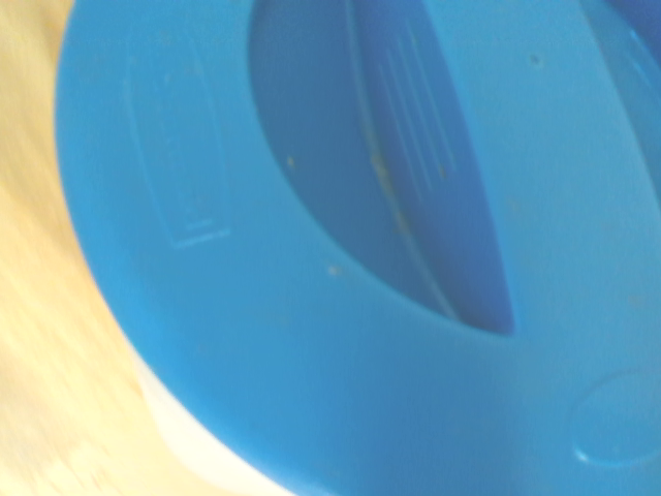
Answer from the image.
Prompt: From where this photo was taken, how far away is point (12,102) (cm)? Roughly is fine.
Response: 31 centimeters

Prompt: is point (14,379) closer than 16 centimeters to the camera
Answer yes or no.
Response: No

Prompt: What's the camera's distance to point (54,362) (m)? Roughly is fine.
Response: 0.36 meters

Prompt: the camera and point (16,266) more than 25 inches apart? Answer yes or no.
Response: No

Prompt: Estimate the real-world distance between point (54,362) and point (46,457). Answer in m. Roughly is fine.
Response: 0.06 meters

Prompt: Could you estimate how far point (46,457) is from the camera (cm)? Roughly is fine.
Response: 37 centimeters

